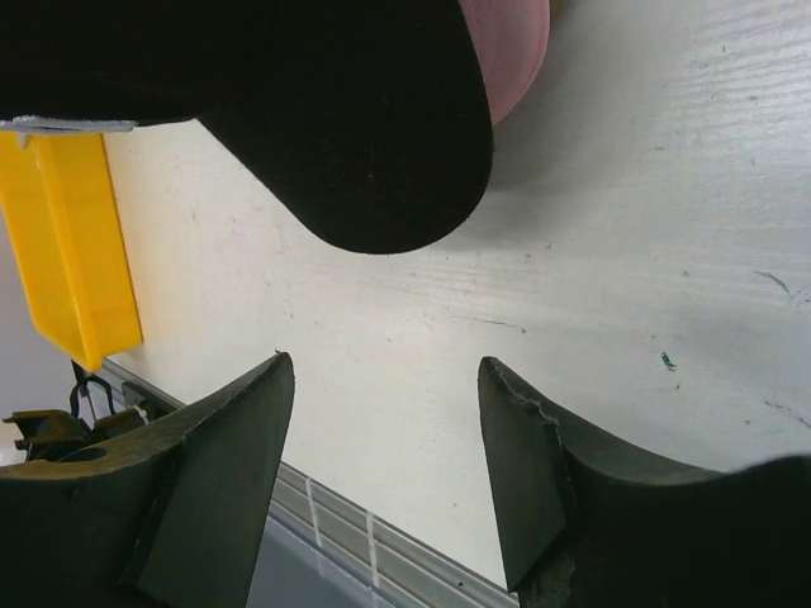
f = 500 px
Operator: depth from camera for the pink hat located at (508, 28)
Use centimetres. Roughly is fine. Answer in JSON.
Robot: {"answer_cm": 15}
Operator: The pink hat located at (508, 28), relative to the gripper: left side or right side? Answer in JSON.
Robot: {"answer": "right"}
Operator: Is the gripper's aim off the black hat located at (350, 101) by no more than 2.8 cm? Answer in JSON.
Robot: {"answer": false}
